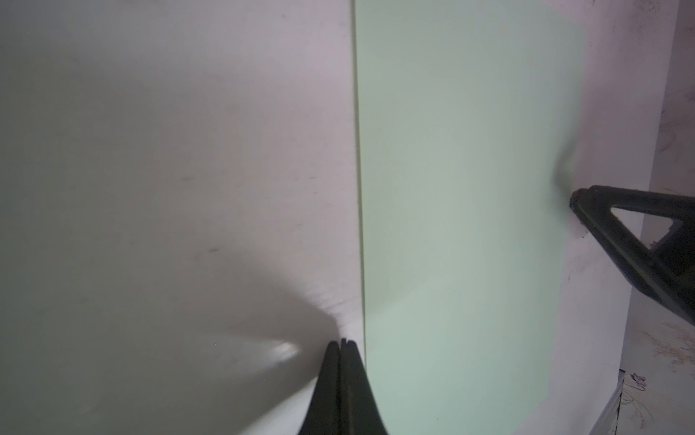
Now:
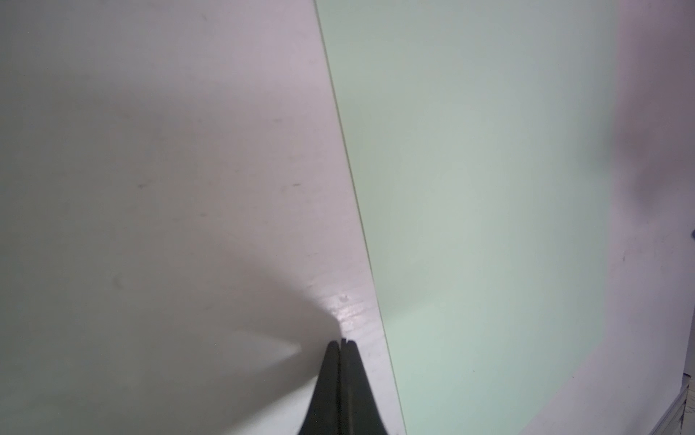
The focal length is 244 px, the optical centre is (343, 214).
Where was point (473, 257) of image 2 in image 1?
[424, 302]
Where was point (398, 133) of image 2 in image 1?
[338, 182]
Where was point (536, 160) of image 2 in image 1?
[487, 197]
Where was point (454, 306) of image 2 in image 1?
[404, 354]
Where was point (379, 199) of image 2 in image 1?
[317, 256]
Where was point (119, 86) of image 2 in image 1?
out of view
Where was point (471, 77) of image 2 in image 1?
[419, 118]
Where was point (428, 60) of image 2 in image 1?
[371, 102]
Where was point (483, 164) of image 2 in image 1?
[433, 207]
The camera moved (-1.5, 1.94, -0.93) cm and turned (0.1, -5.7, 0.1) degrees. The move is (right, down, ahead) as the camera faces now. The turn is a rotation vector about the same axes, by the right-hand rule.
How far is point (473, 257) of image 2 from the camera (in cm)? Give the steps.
In image 1: (424, 302)
Lens distortion: small
Without the rotation = (424, 302) rotated by (-0.1, 5.7, -0.1) degrees = (452, 306)
Shift in y = 306 − 257 = 49 px
Pixels from centre = 306 − 214 = 92 px
Depth = (focal length × move down − pixels from centre × move ahead) / shift = (244 × 1.94 − 92 × (-0.93)) / 49 = (473.36 − (-85.56)) / 49 = 558.92 / 49 = 11.4 cm
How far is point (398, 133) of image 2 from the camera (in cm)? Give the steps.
In image 1: (338, 182)
Lens distortion: small
Without the rotation = (338, 182) rotated by (-0.1, 5.7, -0.1) degrees = (362, 182)
Shift in y = 182 − 133 = 49 px
Pixels from centre = 182 − 214 = -32 px
Depth = (focal length × move down − pixels from centre × move ahead) / shift = (244 × 1.94 − (-32) × (-0.93)) / 49 = (473.36 − 29.76) / 49 = 443.6 / 49 = 9.1 cm
